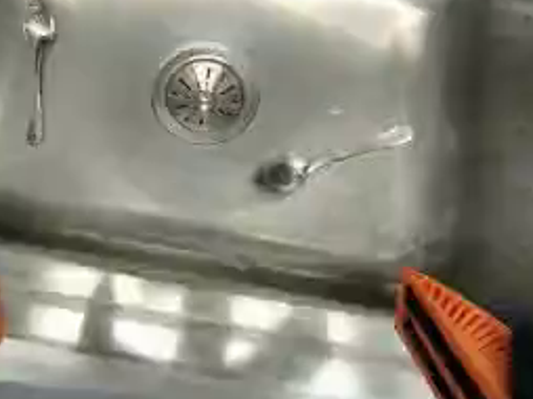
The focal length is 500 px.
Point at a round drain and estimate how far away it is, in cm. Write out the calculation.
Location: (198, 95)
Endpoints: (170, 60), (232, 136)
Apparent size = √((232 - 170)² + (136 - 60)²) = 98 px
Actual size ≈ 10.4 cm
Distance = focal length · actual size / apparent size = 500 · 10.4 / 98 = 53.1 cm
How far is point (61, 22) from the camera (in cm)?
53.6
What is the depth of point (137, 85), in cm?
51.9
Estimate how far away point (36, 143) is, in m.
0.489
